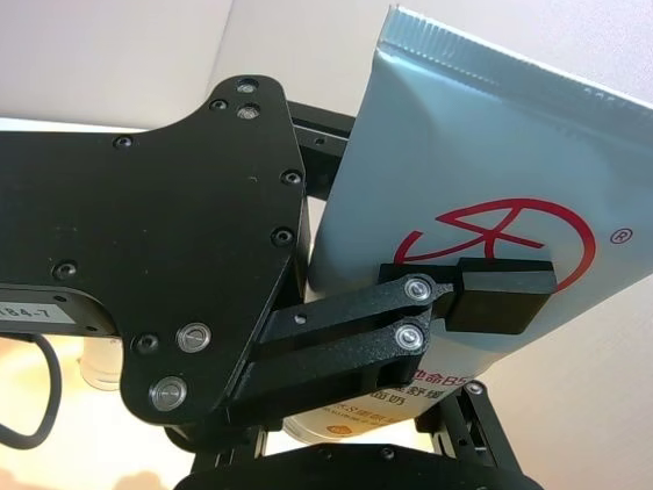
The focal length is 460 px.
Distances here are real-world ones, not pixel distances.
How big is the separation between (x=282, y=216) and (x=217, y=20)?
0.650 metres

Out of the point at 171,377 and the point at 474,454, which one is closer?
the point at 171,377

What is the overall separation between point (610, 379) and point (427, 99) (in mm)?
334

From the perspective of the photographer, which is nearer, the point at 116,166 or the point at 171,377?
the point at 171,377

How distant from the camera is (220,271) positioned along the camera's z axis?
7.7 centimetres

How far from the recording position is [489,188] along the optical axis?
0.261 feet

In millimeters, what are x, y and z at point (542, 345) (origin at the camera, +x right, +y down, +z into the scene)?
(169, 79, 357)

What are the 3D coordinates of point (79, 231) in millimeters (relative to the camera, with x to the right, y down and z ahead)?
(-43, -2, 78)

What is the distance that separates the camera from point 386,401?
0.456ft

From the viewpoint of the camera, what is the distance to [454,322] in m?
0.100

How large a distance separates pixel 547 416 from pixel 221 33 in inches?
24.52

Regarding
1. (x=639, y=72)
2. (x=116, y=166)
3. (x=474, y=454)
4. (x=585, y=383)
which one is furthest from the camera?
(x=585, y=383)

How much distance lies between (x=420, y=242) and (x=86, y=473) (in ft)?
1.095

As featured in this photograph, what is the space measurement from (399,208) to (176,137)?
0.048 meters

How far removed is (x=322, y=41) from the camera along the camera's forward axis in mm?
505

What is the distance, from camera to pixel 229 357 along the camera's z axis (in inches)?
2.69

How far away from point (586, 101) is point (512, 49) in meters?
0.331

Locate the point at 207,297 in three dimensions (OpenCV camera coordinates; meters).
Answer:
(-0.020, 0.009, 0.074)

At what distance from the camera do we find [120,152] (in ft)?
0.295

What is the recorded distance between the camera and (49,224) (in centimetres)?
7.9

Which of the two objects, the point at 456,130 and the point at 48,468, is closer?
the point at 456,130

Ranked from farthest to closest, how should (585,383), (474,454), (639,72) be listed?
(585,383)
(639,72)
(474,454)

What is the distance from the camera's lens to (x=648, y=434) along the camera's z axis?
12.06 inches
